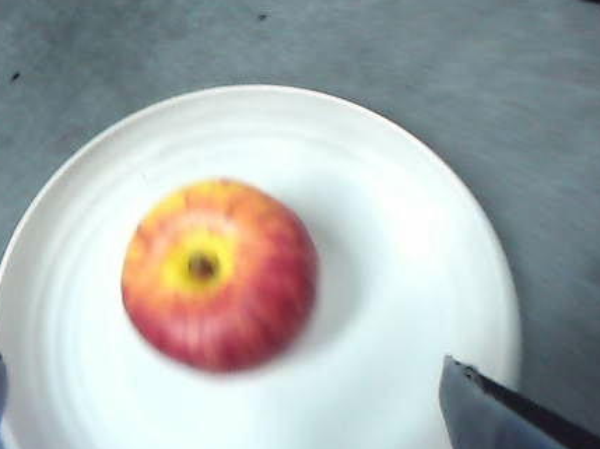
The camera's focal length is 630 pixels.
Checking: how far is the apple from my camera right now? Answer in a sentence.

I'd estimate 0.200 meters.

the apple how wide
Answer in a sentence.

That'd be about 0.065 meters.

